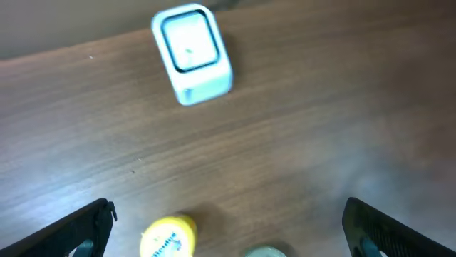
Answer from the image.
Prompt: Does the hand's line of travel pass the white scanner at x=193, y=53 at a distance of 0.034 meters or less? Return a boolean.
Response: false

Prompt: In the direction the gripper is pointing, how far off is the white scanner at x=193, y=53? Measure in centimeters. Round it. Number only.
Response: 28

